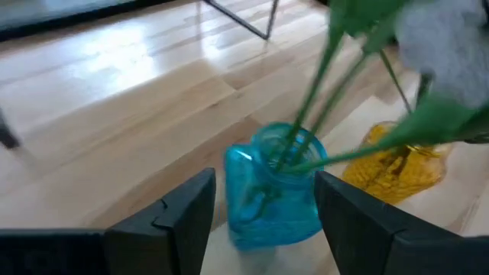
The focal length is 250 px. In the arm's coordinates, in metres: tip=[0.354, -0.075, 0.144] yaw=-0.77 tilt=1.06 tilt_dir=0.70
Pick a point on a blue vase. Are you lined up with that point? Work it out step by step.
Blue vase: pixel (274, 192)
Going straight down, the gripper lands at: (240, 240)
Error right in the image: about 0.015 m
Error up in the image: about 0.017 m
Image right, in the arm's axes = (cos(yaw), sin(yaw)) = (cos(-0.77), sin(-0.77)) = (0.718, -0.696)
Image up, in the arm's axes = (-sin(yaw), cos(yaw)) = (0.696, 0.718)
Move = error right * image right + error up * image up = 0.015 * (0.718, -0.696) + 0.017 * (0.696, 0.718) = (0.023, 0.002) m
Target = tip + move = (0.354, -0.075) + (0.023, 0.002) = (0.377, -0.073) m
Distance to move = sqrt(0.023^2 + 0.002^2) = 0.023 m
Lined up (within 0.02 m)? 0.023 >= 0.02, so no
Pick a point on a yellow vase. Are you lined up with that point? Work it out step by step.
Yellow vase: pixel (397, 163)
Going straight down, the gripper lands at: (240, 240)
Error right in the image: about 0.145 m
Error up in the image: about 0.074 m
Image right, in the arm's axes = (cos(yaw), sin(yaw)) = (cos(-0.77), sin(-0.77)) = (0.718, -0.696)
Image up, in the arm's axes = (-sin(yaw), cos(yaw)) = (0.696, 0.718)
Move = error right * image right + error up * image up = 0.145 * (0.718, -0.696) + 0.074 * (0.696, 0.718) = (0.156, -0.048) m
Target = tip + move = (0.354, -0.075) + (0.156, -0.048) = (0.510, -0.123) m
Distance to move = sqrt(0.156^2 + (-0.048)^2) = 0.163 m
Lined up (within 0.02 m)? 0.163 >= 0.02, so no
